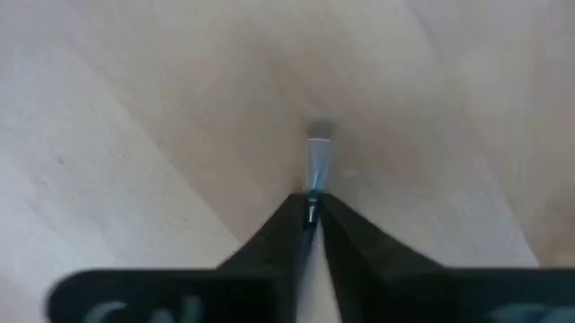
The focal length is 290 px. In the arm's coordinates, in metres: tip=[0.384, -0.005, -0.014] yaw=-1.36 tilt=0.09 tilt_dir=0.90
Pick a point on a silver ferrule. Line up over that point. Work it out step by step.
Silver ferrule: pixel (316, 178)
Going straight down, the gripper lands at: (314, 211)
Gap right in the image ≈ -0.001 m
Gap up in the image ≈ 0.022 m
Image right, in the arm's axes = (cos(yaw), sin(yaw)) = (cos(-1.36), sin(-1.36)) = (0.209, -0.978)
Image up, in the arm's axes = (-sin(yaw), cos(yaw)) = (0.978, 0.209)
Move = gap right · image right + gap up · image up = -0.001 · (0.209, -0.978) + 0.022 · (0.978, 0.209) = (0.021, 0.006) m
Target = tip + move = (0.384, -0.005) + (0.021, 0.006) = (0.405, 0.001) m
Length of the move = √(0.021² + 0.006²) = 0.022 m
Lined up before the move (within 0.02 m)? 0.022 ≥ 0.02, so no
